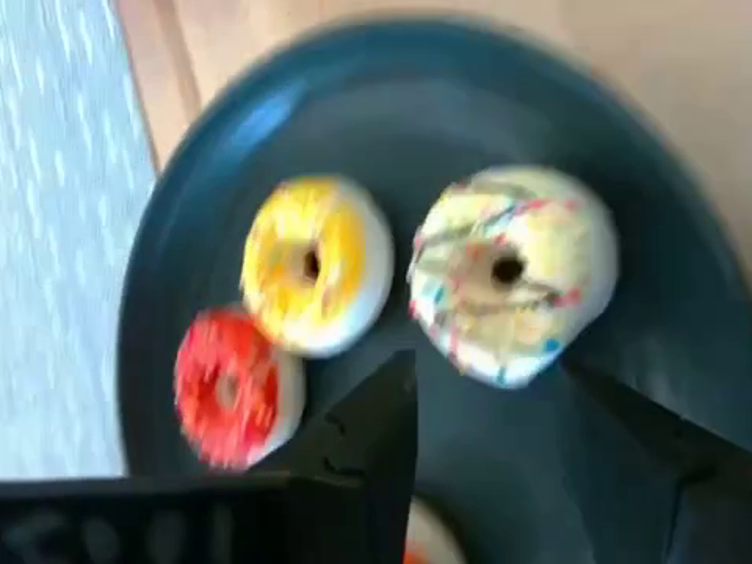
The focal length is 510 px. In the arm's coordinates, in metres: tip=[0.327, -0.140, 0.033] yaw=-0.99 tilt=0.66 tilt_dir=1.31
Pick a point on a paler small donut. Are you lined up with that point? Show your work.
Paler small donut: at (317, 263)
Where the gripper would land if lowered vertically: (523, 371)
Gap right in the picture: about -0.073 m
Gap up in the picture: about 0.035 m
Picture right, in the arm's axes = (cos(yaw), sin(yaw)) = (cos(-0.99), sin(-0.99)) = (0.549, -0.836)
Picture up, in the arm's axes = (-sin(yaw), cos(yaw)) = (0.836, 0.549)
Move = gap right * picture right + gap up * picture up = -0.073 * (0.549, -0.836) + 0.035 * (0.836, 0.549) = (-0.011, 0.080) m
New position = tip + move = (0.327, -0.140) + (-0.011, 0.080) = (0.316, -0.060) m
Length of the move = sqrt((-0.011)^2 + 0.080^2) = 0.081 m
Lined up (within 0.02 m)? 0.081 >= 0.02, so no
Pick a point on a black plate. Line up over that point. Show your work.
Black plate: at (403, 102)
Where the gripper would land if lowered vertically: (523, 371)
Gap right in the picture: about -0.039 m
Gap up in the picture: about 0.084 m
Picture right, in the arm's axes = (cos(yaw), sin(yaw)) = (cos(-0.99), sin(-0.99)) = (0.549, -0.836)
Picture up, in the arm's axes = (-sin(yaw), cos(yaw)) = (0.836, 0.549)
Move = gap right * picture right + gap up * picture up = -0.039 * (0.549, -0.836) + 0.084 * (0.836, 0.549) = (0.049, 0.079) m
New position = tip + move = (0.327, -0.140) + (0.049, 0.079) = (0.376, -0.061) m
Length of the move = sqrt(0.049^2 + 0.079^2) = 0.093 m
Lined up before the move (within 0.02 m)? 0.093 >= 0.02, so no
